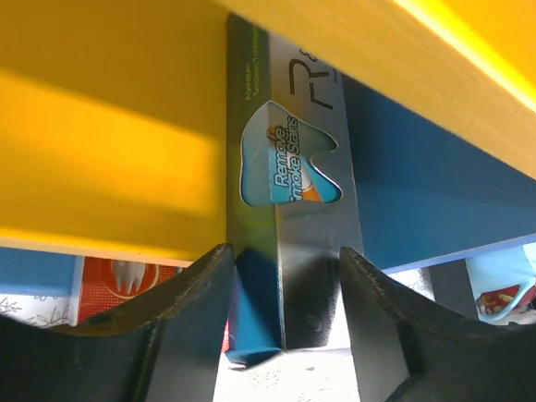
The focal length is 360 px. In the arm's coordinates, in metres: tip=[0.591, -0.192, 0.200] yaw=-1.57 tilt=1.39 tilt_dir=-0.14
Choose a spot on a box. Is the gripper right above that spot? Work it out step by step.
Box: at (292, 201)
Spot straight below the gripper: (285, 254)
Error right in the picture ≈ -0.008 m
Error up in the picture ≈ 0.015 m
Picture right, in the arm's axes = (cos(yaw), sin(yaw)) = (cos(-1.57), sin(-1.57)) = (0.001, -1.000)
Picture up, in the arm's axes = (-sin(yaw), cos(yaw)) = (1.000, 0.001)
Move = error right × picture right + error up × picture up = -0.008 × (0.001, -1.000) + 0.015 × (1.000, 0.001) = (0.015, 0.008) m
New position = tip + move = (0.591, -0.192) + (0.015, 0.008) = (0.606, -0.184) m
Distance to move = √(0.015² + 0.008²) = 0.017 m
Lined up (within 0.02 m)? 0.017 < 0.02, so yes
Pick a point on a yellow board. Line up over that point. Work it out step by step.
Yellow board: at (114, 68)
Spot straight below the gripper: (285, 254)
Error right in the picture ≈ -0.078 m
Error up in the picture ≈ 0.076 m
Picture right, in the arm's axes = (cos(yaw), sin(yaw)) = (cos(-1.57), sin(-1.57)) = (0.001, -1.000)
Picture up, in the arm's axes = (-sin(yaw), cos(yaw)) = (1.000, 0.001)
Move = error right × picture right + error up × picture up = -0.078 × (0.001, -1.000) + 0.076 × (1.000, 0.001) = (0.076, 0.078) m
New position = tip + move = (0.591, -0.192) + (0.076, 0.078) = (0.667, -0.114) m
Distance to move = √(0.076² + 0.078²) = 0.109 m
Lined up to begin with (within 0.02 m)? 0.109 ≥ 0.02, so no
